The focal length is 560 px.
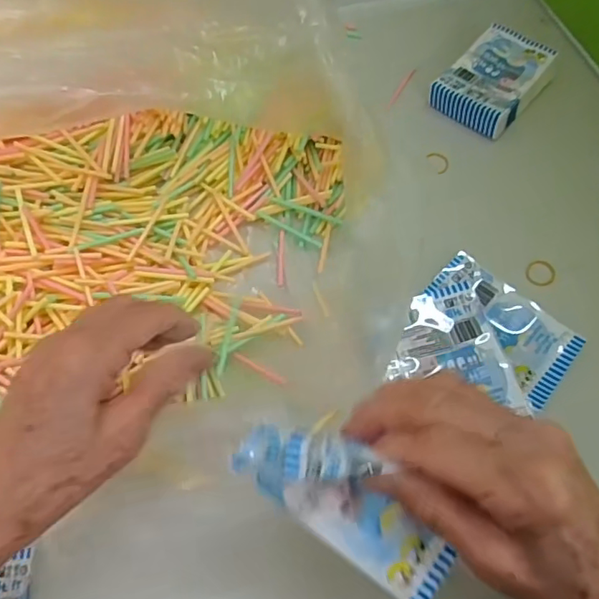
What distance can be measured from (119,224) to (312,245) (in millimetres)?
144

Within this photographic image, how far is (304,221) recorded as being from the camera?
43.2cm

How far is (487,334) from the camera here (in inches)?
14.29

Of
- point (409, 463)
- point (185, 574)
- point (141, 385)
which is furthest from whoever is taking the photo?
point (185, 574)

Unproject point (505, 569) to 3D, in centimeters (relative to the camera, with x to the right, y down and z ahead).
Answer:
(7.8, 10.3, 21.1)

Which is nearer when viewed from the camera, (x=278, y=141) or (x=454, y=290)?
(x=454, y=290)

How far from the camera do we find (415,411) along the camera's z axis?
0.235 meters

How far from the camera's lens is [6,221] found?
39.1cm

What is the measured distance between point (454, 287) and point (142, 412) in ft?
0.767

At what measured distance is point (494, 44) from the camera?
0.499 metres

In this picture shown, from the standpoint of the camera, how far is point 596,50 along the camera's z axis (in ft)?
2.234

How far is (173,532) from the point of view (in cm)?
32.3

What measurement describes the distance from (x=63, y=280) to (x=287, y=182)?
0.184m

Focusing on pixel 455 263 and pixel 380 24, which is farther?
pixel 380 24

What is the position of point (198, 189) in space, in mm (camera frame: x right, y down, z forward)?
(-80, -87, 441)

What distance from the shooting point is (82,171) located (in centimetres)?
41.8

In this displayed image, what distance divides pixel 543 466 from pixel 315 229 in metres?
0.263

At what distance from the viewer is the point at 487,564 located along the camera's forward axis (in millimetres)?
213

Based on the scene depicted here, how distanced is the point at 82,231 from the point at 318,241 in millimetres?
171

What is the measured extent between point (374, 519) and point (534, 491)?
0.076 m

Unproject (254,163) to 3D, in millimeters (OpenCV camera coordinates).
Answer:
(-35, -108, 440)

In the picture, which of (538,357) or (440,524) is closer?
(440,524)

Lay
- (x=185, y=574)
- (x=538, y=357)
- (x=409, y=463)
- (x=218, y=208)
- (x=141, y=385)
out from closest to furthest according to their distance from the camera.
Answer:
(x=409, y=463)
(x=141, y=385)
(x=185, y=574)
(x=538, y=357)
(x=218, y=208)
